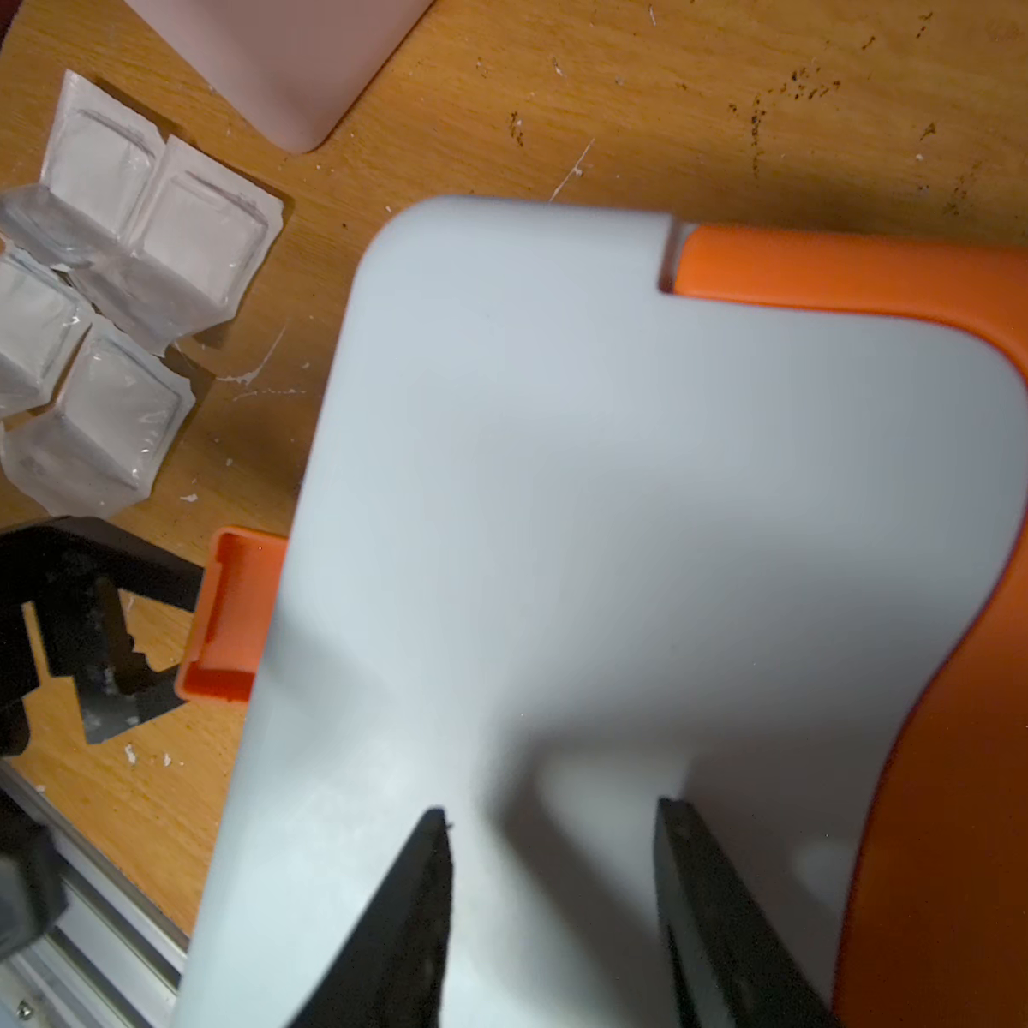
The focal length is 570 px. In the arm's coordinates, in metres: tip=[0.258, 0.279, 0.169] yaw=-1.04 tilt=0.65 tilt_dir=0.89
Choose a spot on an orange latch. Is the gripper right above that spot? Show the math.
Orange latch: pixel (226, 614)
Going straight down, the gripper lands at: (549, 833)
Error right in the image ≈ -0.099 m
Error up in the image ≈ 0.031 m
Image right, in the arm's axes = (cos(yaw), sin(yaw)) = (cos(-1.04), sin(-1.04)) = (0.506, -0.862)
Image up, in the arm's axes = (-sin(yaw), cos(yaw)) = (0.862, 0.506)
Move = error right · image right + error up · image up = -0.099 · (0.506, -0.862) + 0.031 · (0.862, 0.506) = (-0.023, 0.101) m
Goal = tip + move = (0.258, 0.279) + (-0.023, 0.101) = (0.235, 0.380) m
Length of the move = √((-0.023)² + 0.101²) = 0.104 m
Lined up (within 0.02 m)? 0.104 ≥ 0.02, so no
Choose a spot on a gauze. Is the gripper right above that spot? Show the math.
Gauze: pixel (110, 293)
Going straight down, the gripper lands at: (549, 833)
Error right in the image ≈ -0.299 m
Error up in the image ≈ 0.196 m
Image right, in the arm's axes = (cos(yaw), sin(yaw)) = (cos(-1.04), sin(-1.04)) = (0.506, -0.862)
Image up, in the arm's axes = (-sin(yaw), cos(yaw)) = (0.862, 0.506)
Move = error right · image right + error up · image up = -0.299 · (0.506, -0.862) + 0.196 · (0.862, 0.506) = (0.018, 0.357) m
Goal = tip + move = (0.258, 0.279) + (0.018, 0.357) = (0.276, 0.636) m
Length of the move = √(0.018² + 0.357²) = 0.357 m
Lined up (within 0.02 m)? 0.357 ≥ 0.02, so no
